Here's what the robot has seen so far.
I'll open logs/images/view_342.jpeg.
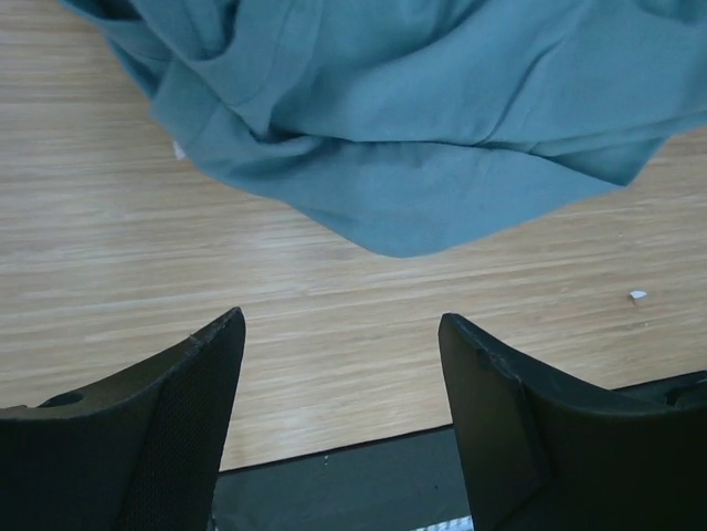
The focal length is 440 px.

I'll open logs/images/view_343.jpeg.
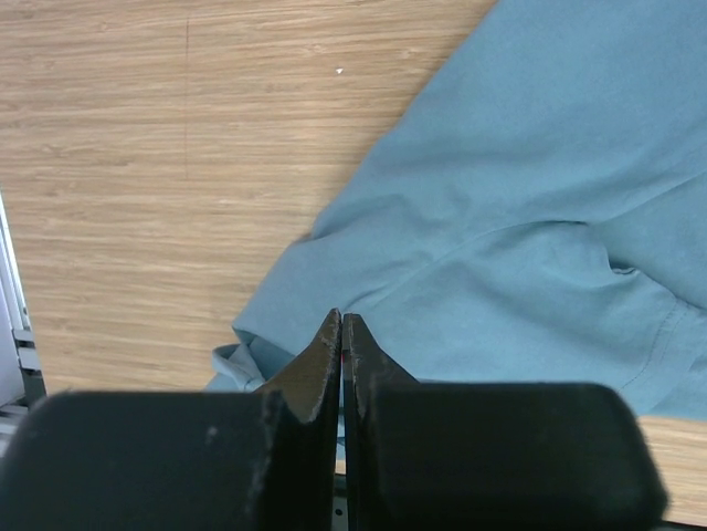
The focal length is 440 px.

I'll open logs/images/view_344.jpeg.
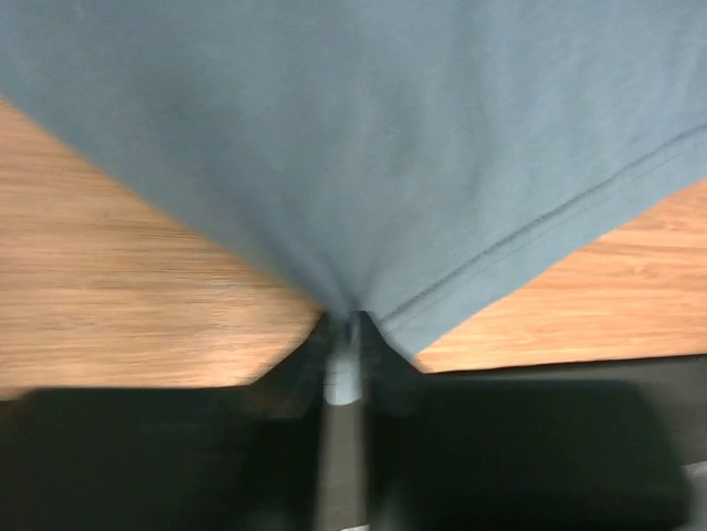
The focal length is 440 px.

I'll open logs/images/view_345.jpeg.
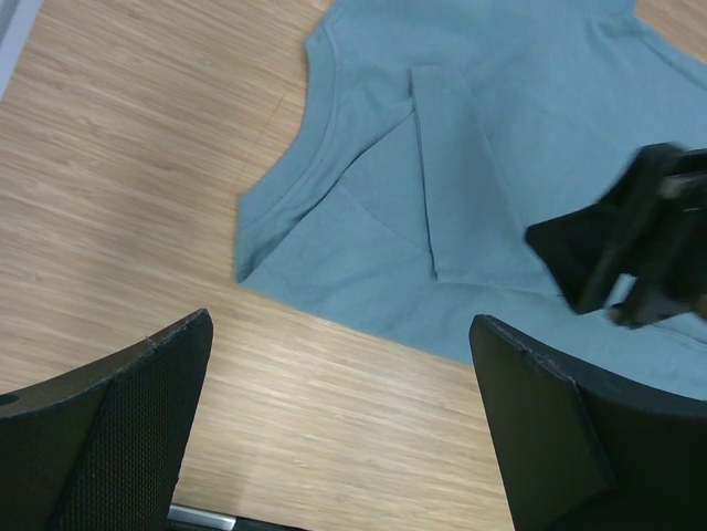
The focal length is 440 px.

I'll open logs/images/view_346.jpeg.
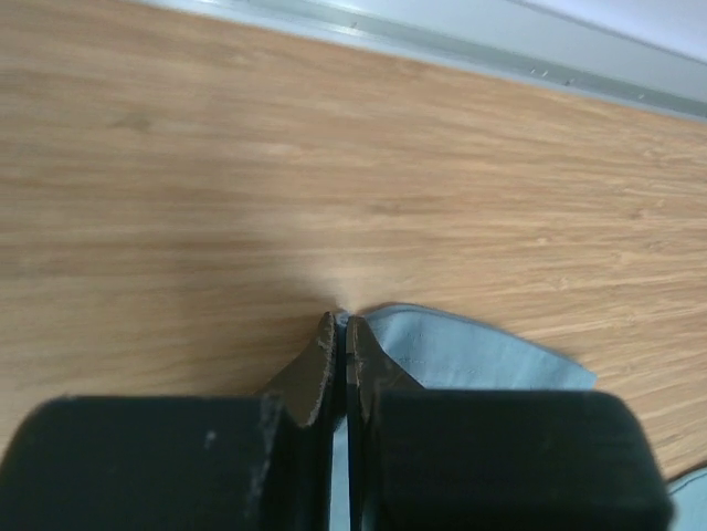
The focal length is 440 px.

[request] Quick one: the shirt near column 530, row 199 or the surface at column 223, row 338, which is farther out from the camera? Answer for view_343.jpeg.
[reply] surface at column 223, row 338
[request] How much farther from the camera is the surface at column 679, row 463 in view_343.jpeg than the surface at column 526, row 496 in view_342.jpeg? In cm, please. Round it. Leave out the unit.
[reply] 21
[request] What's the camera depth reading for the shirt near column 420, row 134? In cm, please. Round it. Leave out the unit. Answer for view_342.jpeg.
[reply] 22
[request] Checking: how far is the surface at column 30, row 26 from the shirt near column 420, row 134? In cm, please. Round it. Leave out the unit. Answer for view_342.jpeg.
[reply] 18
